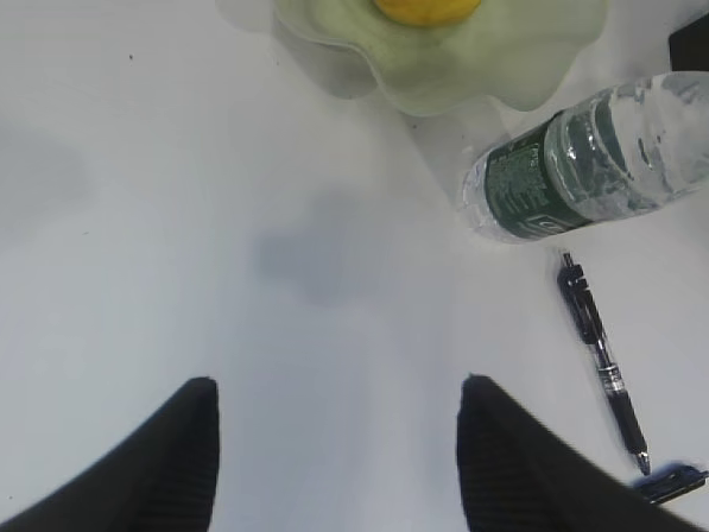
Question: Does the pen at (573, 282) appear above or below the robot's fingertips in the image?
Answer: above

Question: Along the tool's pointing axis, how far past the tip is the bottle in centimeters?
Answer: 15.2

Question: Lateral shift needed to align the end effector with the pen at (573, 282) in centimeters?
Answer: right: 14.8

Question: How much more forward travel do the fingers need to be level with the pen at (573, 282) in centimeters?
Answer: 23.8

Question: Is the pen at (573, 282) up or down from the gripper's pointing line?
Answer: down

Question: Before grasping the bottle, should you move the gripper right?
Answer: yep

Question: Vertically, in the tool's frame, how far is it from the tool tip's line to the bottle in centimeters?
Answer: up: 2.7

